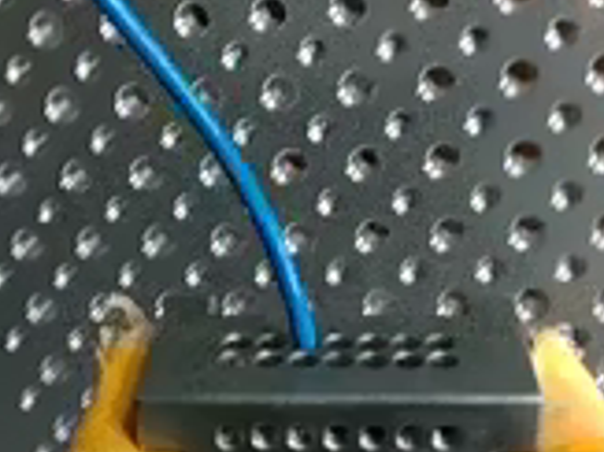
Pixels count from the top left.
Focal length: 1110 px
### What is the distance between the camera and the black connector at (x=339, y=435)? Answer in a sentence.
The scene depth at the black connector at (x=339, y=435) is 122 mm.

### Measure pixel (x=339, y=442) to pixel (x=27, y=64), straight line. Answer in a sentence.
Taking depth into account, pixel (x=339, y=442) and pixel (x=27, y=64) are 202 mm apart.

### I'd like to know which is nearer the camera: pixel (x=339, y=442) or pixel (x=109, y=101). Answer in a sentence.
Comparing pixel (x=339, y=442) and pixel (x=109, y=101), the smaller distance from the camera belongs to pixel (x=339, y=442).

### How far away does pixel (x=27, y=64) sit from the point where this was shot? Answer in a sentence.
The range from the camera to pixel (x=27, y=64) is 296 mm.

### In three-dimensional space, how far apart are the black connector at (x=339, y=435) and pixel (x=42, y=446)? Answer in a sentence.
Pixel (x=42, y=446) lies at a distance from the black connector at (x=339, y=435) of about 242 mm.

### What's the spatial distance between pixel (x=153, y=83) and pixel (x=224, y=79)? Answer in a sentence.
The vector from pixel (x=153, y=83) to pixel (x=224, y=79) has a length of 19 mm.

